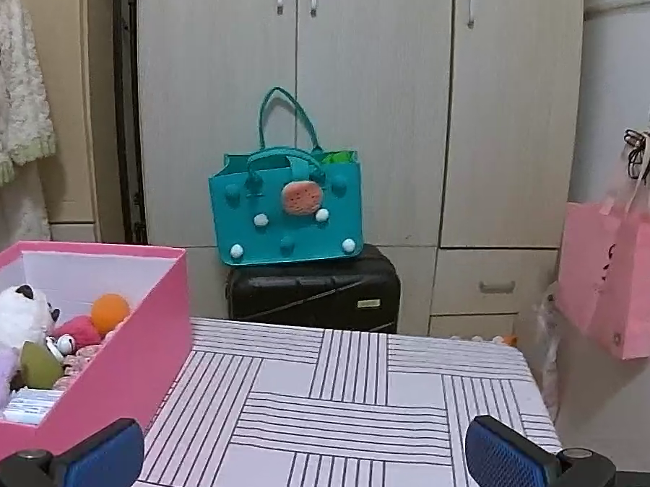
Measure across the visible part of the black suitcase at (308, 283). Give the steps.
True size ≈ 36.1 cm
Edge pixels: (226, 277), (401, 290)
Size in pixels = √((401 - 226)² + (290 - 277)²) = 175 px
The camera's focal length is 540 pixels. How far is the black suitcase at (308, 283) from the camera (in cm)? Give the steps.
Distance = focal length · true size / size in pixels = 540 · 36.1 / 175 = 111.4 cm
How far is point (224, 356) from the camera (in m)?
0.548
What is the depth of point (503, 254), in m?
1.316
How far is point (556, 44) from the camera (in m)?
1.085
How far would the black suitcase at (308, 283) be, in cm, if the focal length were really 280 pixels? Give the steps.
Distance = focal length · true size / size in pixels = 280 · 36.1 / 175 = 57.8 cm
